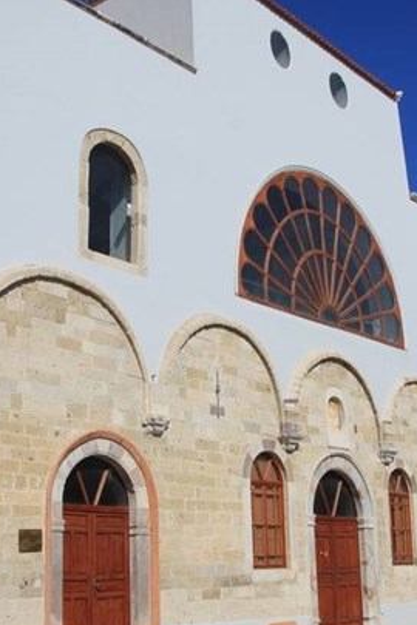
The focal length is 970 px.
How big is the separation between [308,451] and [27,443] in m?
5.91

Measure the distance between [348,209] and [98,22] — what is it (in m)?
6.81

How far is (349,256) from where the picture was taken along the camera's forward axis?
17948mm

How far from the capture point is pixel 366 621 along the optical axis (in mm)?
16018

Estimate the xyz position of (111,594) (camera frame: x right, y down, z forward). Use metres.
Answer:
(-1.15, 3.38, 11.66)

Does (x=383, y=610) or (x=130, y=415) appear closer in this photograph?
(x=130, y=415)

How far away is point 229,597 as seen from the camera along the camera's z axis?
13084mm

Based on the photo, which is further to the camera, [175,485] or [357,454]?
[357,454]

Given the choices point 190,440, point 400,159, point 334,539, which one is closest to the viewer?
point 190,440

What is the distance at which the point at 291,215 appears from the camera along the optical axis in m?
16.4

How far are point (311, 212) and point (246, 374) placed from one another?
395 cm

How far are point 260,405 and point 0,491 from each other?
17.1 feet

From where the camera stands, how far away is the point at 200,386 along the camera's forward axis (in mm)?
13444

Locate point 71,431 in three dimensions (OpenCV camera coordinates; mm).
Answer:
(-1582, 1378, 11311)

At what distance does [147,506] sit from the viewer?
39.8ft

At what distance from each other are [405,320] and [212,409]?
684 cm

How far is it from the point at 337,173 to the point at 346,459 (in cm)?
532

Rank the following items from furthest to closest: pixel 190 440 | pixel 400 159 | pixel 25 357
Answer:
pixel 400 159 > pixel 190 440 > pixel 25 357

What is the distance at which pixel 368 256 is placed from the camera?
60.7 ft

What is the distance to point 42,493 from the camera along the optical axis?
1075 centimetres

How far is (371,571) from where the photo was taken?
16.2m

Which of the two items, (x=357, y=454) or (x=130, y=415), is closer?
(x=130, y=415)

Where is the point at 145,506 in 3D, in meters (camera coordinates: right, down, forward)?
(-0.78, 2.42, 12.11)
